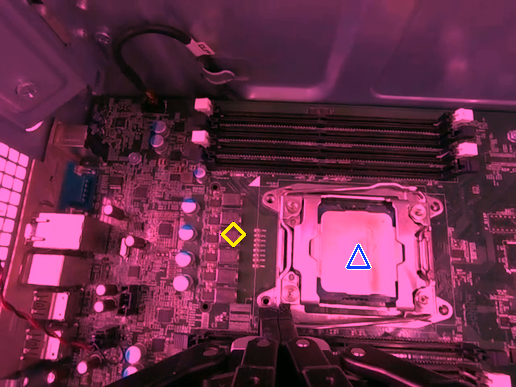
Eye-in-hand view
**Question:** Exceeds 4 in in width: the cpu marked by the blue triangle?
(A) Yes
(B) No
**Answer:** B

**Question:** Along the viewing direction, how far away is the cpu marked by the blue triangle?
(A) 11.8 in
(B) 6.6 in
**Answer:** B

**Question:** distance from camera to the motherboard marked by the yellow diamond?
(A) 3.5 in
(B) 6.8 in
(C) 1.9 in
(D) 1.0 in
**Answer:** B

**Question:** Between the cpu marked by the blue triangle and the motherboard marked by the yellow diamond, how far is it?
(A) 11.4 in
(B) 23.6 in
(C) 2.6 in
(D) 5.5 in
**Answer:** C

